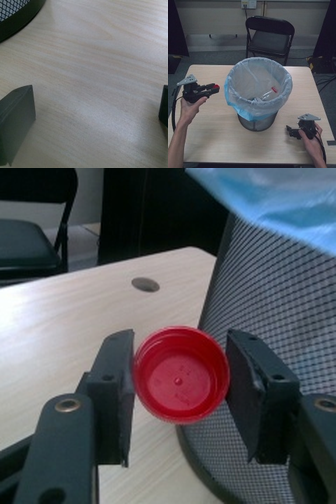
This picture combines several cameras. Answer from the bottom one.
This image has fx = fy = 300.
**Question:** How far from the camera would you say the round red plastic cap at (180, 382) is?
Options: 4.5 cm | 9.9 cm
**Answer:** 9.9 cm

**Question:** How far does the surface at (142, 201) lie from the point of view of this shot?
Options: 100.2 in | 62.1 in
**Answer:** 62.1 in

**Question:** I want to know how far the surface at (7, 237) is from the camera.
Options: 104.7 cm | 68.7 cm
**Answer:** 104.7 cm

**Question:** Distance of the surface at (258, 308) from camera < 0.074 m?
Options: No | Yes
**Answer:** No

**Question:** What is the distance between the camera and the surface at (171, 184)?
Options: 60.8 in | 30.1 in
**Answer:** 60.8 in

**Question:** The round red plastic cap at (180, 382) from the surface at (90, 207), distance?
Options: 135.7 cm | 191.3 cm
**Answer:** 191.3 cm

